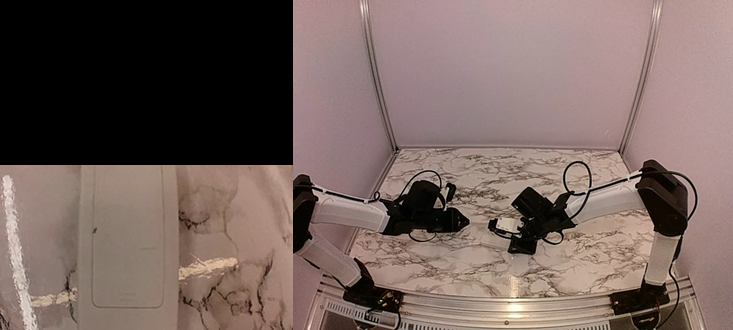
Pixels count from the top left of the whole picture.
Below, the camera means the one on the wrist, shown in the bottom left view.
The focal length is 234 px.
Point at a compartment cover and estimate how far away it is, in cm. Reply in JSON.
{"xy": [128, 216], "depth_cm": 7.8}
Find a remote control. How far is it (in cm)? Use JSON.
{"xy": [127, 278], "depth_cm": 7.7}
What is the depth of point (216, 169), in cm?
10.4
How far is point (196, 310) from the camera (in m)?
0.098
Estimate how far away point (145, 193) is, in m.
0.079
